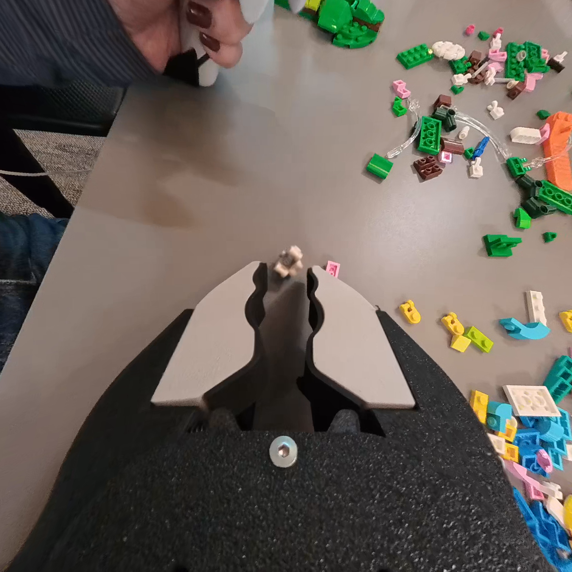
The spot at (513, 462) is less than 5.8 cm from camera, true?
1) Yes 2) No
2
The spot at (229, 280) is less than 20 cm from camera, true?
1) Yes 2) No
1
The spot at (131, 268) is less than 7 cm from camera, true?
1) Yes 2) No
2
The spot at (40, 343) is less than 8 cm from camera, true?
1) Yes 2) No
2
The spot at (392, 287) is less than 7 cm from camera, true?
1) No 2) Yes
1
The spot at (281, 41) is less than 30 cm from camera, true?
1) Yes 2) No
1
